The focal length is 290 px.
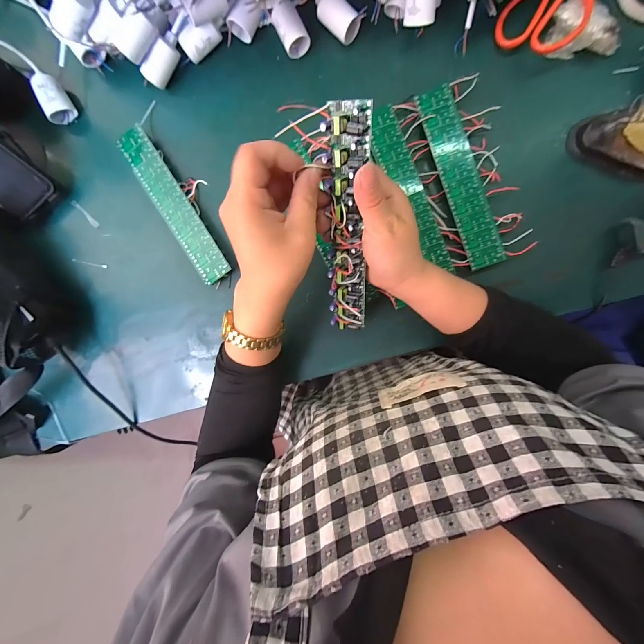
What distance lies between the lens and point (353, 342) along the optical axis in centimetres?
36.3

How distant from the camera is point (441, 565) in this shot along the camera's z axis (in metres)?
0.144

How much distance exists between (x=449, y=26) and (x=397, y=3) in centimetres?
6.1

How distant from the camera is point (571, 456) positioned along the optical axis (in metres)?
0.146

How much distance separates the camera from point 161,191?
34.8 centimetres

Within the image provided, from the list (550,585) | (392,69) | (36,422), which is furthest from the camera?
(36,422)

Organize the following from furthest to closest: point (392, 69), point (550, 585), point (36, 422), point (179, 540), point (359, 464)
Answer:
1. point (36, 422)
2. point (392, 69)
3. point (179, 540)
4. point (359, 464)
5. point (550, 585)

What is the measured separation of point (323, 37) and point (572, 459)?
0.460 metres

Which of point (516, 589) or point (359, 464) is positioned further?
point (359, 464)

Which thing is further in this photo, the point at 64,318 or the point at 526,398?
the point at 64,318

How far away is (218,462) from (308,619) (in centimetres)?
18.5

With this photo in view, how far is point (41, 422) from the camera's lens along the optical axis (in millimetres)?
389

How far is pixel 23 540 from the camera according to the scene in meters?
0.440

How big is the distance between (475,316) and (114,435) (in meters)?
0.670

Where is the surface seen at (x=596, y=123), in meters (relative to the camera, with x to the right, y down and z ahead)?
(0.293, -0.212, 0.313)

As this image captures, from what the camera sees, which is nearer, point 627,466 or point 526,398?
point 627,466

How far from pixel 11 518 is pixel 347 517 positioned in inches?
21.83

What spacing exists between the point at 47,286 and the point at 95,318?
0.197 ft

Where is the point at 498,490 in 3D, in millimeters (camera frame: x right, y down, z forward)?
(89, 85, 147)

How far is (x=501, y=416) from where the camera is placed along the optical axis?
173mm

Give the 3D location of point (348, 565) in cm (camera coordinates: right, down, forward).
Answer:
(1.3, 12.1, 14.6)

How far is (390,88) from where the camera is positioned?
13.35 inches

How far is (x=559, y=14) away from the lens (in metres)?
0.313
